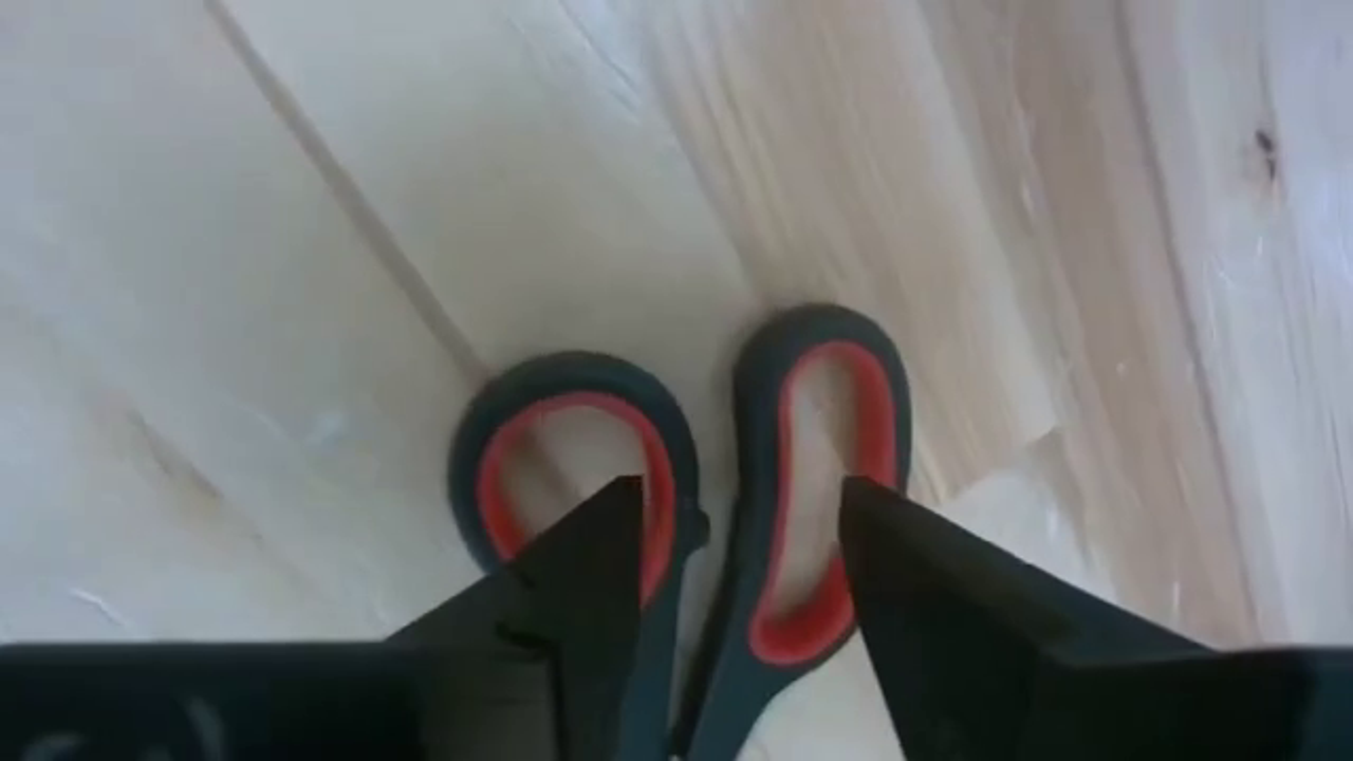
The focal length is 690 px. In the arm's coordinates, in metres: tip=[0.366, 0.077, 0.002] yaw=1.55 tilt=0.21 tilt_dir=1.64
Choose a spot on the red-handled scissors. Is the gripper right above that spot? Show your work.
Red-handled scissors: at (814, 476)
Going straight down, the gripper lands at: (732, 475)
Error right in the picture: about 0.016 m
Error up in the picture: about -0.004 m
Picture right, in the arm's axes = (cos(yaw), sin(yaw)) = (cos(1.55), sin(1.55)) = (0.021, 1.000)
Picture up, in the arm's axes = (-sin(yaw), cos(yaw)) = (-1.000, 0.021)
Move = error right * picture right + error up * picture up = 0.016 * (0.021, 1.000) + (-0.004) * (-1.000, 0.021) = (0.004, 0.016) m
Goal = tip + move = (0.366, 0.077) + (0.004, 0.016) = (0.370, 0.093) m
Distance to move = sqrt(0.004^2 + 0.016^2) = 0.016 m
Lined up (within 0.02 m)? 0.016 < 0.02, so yes
